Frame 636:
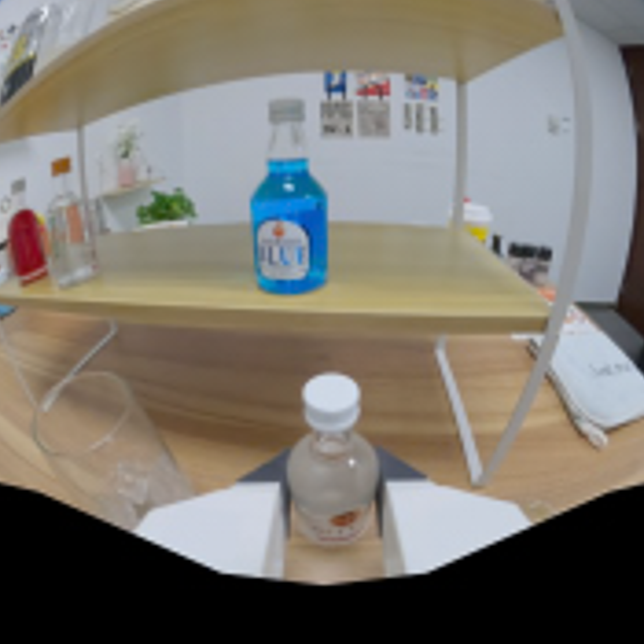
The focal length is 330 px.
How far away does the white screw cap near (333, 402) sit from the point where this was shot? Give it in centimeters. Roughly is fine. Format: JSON {"result_cm": 9}
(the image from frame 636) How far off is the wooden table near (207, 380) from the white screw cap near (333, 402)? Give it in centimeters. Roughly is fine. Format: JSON {"result_cm": 29}
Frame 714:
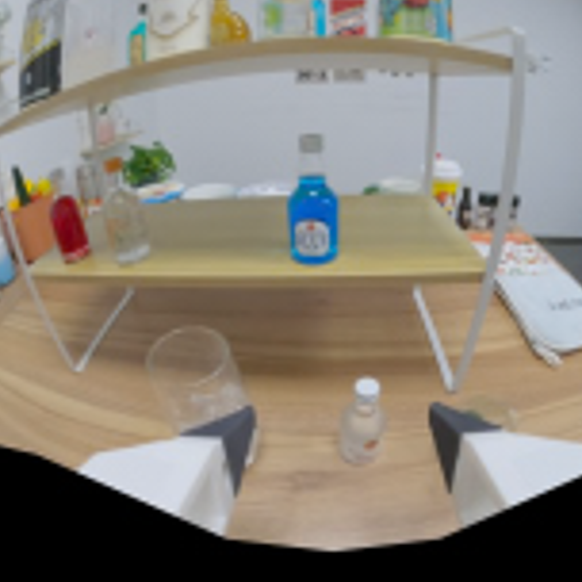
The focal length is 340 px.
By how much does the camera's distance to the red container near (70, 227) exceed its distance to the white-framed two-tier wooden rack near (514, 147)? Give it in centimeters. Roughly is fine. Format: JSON {"result_cm": 11}
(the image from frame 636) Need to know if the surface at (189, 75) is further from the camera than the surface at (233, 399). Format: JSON {"result": false}
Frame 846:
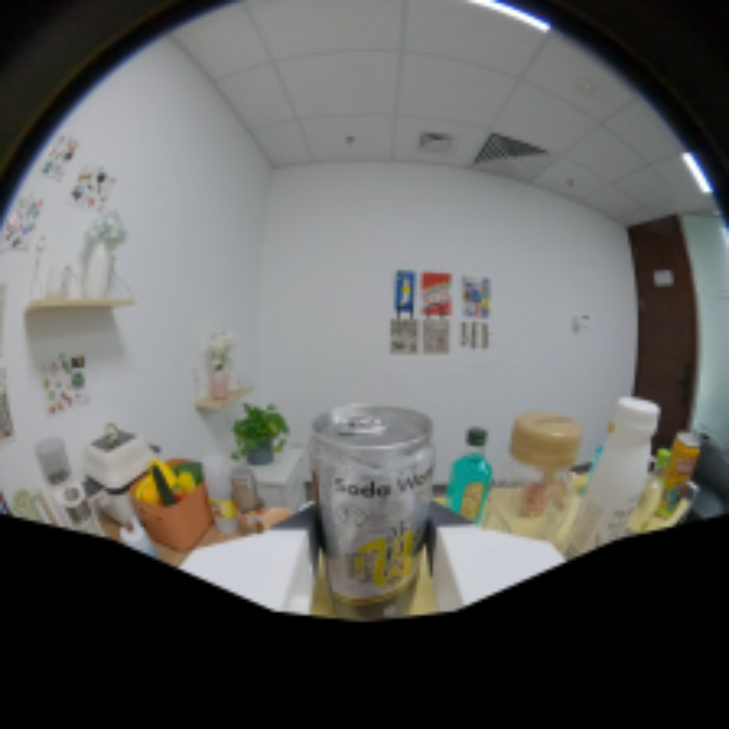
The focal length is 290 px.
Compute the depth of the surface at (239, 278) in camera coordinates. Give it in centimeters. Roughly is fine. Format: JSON {"result_cm": 154}
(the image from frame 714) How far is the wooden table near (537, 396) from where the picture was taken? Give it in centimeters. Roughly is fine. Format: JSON {"result_cm": 29}
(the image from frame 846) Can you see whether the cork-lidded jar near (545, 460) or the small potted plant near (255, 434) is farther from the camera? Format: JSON {"result": "small potted plant"}
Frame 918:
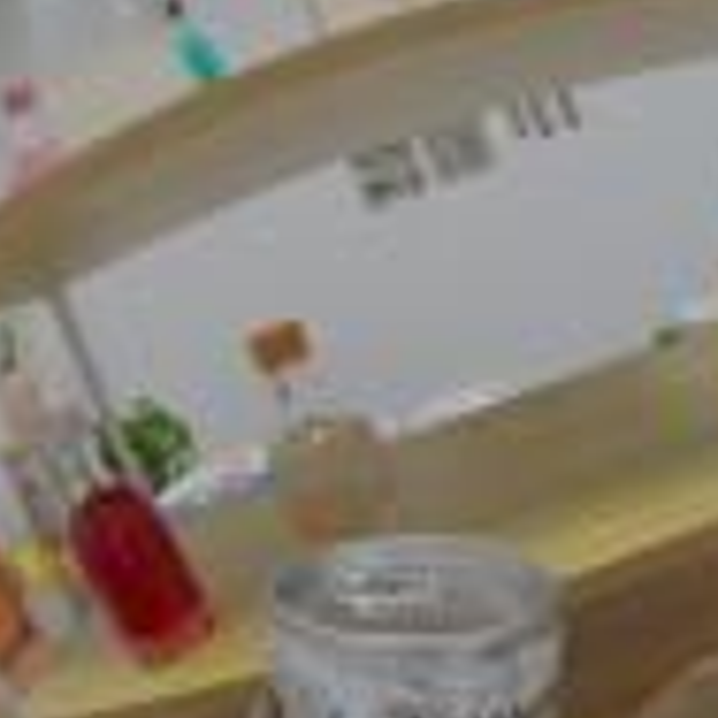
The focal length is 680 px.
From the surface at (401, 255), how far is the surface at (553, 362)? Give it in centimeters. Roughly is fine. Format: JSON {"result_cm": 58}
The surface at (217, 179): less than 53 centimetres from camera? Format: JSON {"result": true}
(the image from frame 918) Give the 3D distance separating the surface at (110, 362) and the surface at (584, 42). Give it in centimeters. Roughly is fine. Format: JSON {"result_cm": 206}
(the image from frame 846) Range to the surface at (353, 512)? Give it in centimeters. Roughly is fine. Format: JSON {"result_cm": 9}
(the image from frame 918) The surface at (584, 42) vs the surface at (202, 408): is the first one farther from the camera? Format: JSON {"result": false}
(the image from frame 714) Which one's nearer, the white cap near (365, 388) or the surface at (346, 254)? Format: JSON {"result": "white cap near (365, 388)"}
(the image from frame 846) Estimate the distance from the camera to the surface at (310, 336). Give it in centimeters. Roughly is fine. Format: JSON {"result_cm": 192}
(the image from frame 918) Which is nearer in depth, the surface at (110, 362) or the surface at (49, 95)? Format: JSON {"result": "surface at (49, 95)"}
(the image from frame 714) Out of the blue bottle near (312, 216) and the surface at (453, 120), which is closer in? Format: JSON {"result": "blue bottle near (312, 216)"}
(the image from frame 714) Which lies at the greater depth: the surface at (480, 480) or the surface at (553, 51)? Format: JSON {"result": "surface at (553, 51)"}
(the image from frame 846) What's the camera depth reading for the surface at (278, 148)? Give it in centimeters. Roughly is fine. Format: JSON {"result_cm": 147}
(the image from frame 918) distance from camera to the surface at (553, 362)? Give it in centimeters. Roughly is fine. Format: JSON {"result_cm": 203}
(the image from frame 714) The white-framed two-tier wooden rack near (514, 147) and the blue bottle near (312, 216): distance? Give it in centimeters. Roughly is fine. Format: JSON {"result_cm": 16}
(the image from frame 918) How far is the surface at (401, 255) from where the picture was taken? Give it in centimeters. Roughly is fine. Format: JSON {"result_cm": 199}
